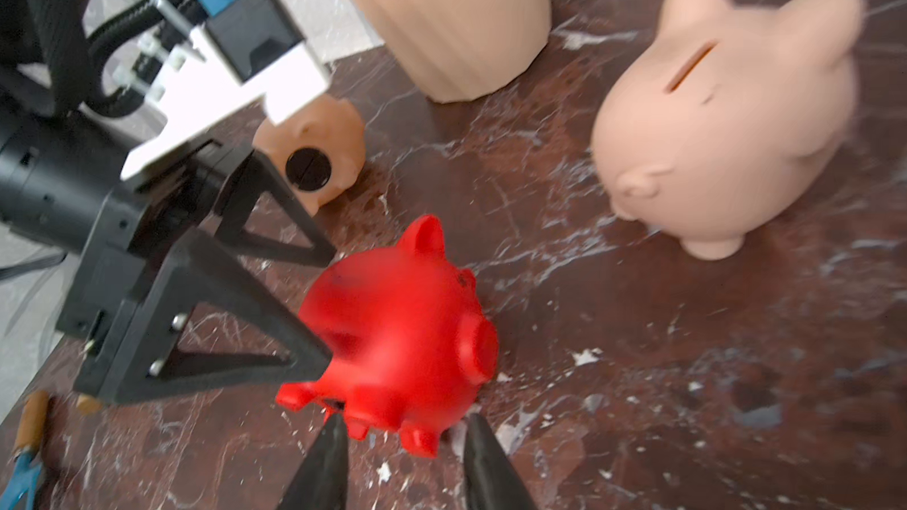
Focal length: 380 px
To lose sight of the peach piggy bank located at (726, 119) as quickly as possible by panning, which way should the camera go, left or right?
left
Which way, left or right in the camera view, would the peach piggy bank located at (726, 119) need to slide to close the horizontal gap with the smaller tan piggy bank located at (322, 142)?
left
Would the peach piggy bank located at (726, 119) need a longer hook than the smaller tan piggy bank located at (322, 142) to pull it in to the camera?
no
If the smaller tan piggy bank located at (322, 142) and the peach piggy bank located at (726, 119) were towed in a line straight toward the camera, would the smaller tan piggy bank located at (322, 142) be in front?
no
